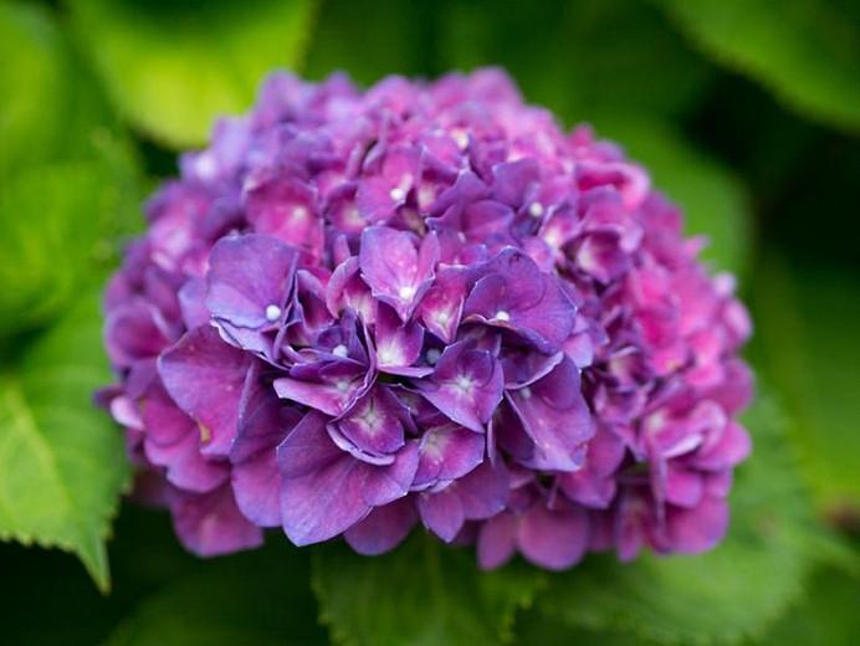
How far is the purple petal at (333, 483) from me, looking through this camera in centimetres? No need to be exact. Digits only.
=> 39
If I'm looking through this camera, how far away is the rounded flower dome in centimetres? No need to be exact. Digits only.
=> 39
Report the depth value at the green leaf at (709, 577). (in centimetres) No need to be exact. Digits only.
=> 49
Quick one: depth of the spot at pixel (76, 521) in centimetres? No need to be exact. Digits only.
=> 43
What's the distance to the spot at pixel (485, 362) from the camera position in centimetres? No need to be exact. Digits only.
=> 39
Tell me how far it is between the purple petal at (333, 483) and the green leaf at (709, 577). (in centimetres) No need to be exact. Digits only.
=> 15
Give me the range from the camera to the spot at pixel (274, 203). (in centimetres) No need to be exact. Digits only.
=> 43
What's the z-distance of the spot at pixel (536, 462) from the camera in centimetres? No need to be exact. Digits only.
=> 40
